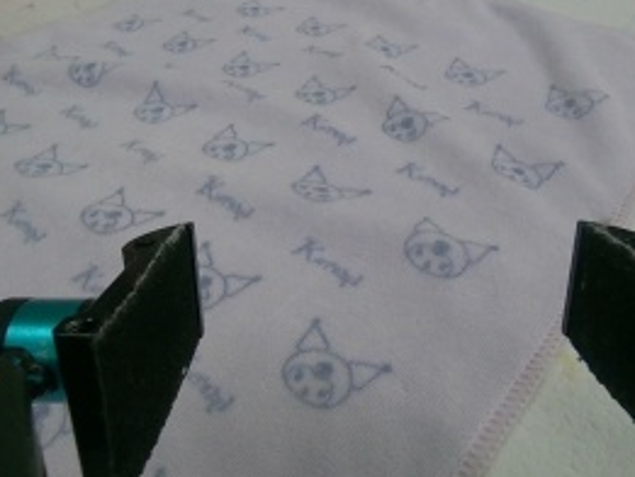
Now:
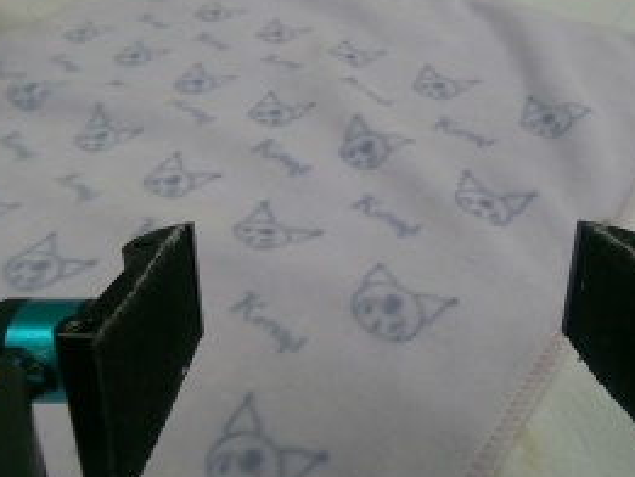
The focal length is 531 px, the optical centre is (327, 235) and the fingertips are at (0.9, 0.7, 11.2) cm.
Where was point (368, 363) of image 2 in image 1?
[421, 296]
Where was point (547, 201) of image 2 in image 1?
[573, 169]
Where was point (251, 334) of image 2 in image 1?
[313, 272]
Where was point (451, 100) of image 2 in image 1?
[480, 87]
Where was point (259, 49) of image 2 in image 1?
[299, 41]
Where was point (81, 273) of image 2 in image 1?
[152, 221]
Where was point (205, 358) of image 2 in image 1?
[273, 291]
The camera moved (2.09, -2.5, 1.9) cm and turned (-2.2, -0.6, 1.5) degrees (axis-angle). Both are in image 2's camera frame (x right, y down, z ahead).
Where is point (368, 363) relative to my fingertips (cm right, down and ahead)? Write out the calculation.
Match in image 1: (421, 296)
Lens distortion: small
Corrected for the turn = (421, 296) rotated by (2.2, 0.6, -1.5) degrees = (428, 273)
Parallax in y = 273 - 363 = -90 px
Pixels from centre = 273 - 235 = 38 px
Depth = (focal length · move down - pixels from centre · move ahead) / parallax = (531 · (-2.5) - 38 · 1.9) / (-90) = (-1327.5 - 72.2) / (-90) = -1399.7 / (-90) = 15.6 cm
Right of the camera = (x - centre x) · depth / focal length = (368 - 327) · 15.6 / 531 = 1.2 cm
Down from the camera = (y - centre y) · depth / focal length = (363 - 235) · 15.6 / 531 = 3.8 cm
Offset = (right, down, depth) - fingertips = (1.2, 3.8, 15.6) - (0.9, 0.7, 11.2) = (0.3, 3.1, 4.4) cm
Between the fingers? no
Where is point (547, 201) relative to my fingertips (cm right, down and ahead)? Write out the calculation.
Match in image 1: (573, 169)
Lens distortion: small
Corrected for the turn = (573, 169) rotated by (2.2, 0.6, -1.5) degrees = (579, 141)
Parallax in y = 141 - 201 = -60 px
Pixels from centre = 141 - 235 = -94 px
Depth = (focal length · move down - pixels from centre · move ahead) / parallax = (531 · (-2.5) - (-94) · 1.9) / (-60) = (-1327.5 - (-178.6)) / (-60) = -1148.9 / (-60) = 19.1 cm
Right of the camera = (x - centre x) · depth / focal length = (547 - 327) · 19.1 / 531 = 7.9 cm
Down from the camera = (y - centre y) · depth / focal length = (201 - 235) · 19.1 / 531 = -1.2 cm
Offset = (right, down, depth) - fingertips = (7.9, -1.2, 19.1) - (0.9, 0.7, 11.2) = (7.0, -1.9, 7.9) cm
Between the fingers? no
